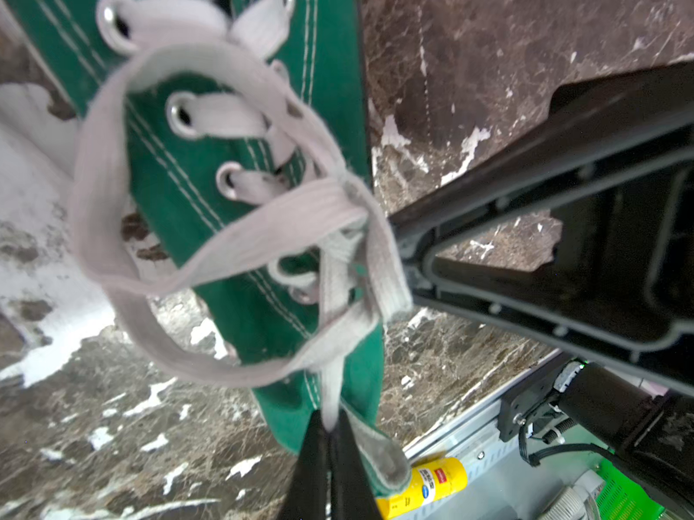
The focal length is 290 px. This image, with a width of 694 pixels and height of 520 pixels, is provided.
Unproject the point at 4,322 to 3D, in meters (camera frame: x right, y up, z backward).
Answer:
(-0.116, -0.020, -0.089)

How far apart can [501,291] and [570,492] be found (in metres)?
0.70

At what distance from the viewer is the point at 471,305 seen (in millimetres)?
78

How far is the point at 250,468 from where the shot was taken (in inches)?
6.76

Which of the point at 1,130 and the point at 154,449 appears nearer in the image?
the point at 1,130

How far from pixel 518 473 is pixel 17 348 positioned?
541mm

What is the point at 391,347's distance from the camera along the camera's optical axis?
0.20m

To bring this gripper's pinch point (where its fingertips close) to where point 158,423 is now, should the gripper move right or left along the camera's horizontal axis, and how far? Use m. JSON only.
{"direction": "left", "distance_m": 0.081}

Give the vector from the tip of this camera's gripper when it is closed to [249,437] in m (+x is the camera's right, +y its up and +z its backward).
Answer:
(-0.048, -0.043, -0.068)

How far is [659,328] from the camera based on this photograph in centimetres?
7.0

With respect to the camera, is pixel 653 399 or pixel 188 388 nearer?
pixel 188 388

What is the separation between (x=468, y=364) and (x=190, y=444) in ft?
0.70

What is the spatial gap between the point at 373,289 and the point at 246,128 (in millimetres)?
47

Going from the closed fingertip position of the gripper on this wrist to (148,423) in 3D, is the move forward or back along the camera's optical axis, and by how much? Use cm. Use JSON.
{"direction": "forward", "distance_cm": 3.5}

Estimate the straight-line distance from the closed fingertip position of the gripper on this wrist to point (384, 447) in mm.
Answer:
46

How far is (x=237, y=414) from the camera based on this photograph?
0.498 feet

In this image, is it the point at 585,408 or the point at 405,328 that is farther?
the point at 585,408

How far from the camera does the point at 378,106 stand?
0.13m

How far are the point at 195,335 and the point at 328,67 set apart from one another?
0.11 metres

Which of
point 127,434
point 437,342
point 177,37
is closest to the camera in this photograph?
point 177,37

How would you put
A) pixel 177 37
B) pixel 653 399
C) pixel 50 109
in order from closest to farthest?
pixel 177 37, pixel 50 109, pixel 653 399

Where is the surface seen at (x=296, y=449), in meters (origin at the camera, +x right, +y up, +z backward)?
(-0.022, -0.075, -0.122)

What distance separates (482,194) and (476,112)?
0.373ft

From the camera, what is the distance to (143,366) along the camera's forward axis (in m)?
0.12

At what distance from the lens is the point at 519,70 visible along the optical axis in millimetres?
162

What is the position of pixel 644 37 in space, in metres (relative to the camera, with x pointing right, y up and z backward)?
(0.192, 0.135, -0.204)

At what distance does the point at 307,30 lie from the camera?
79 mm
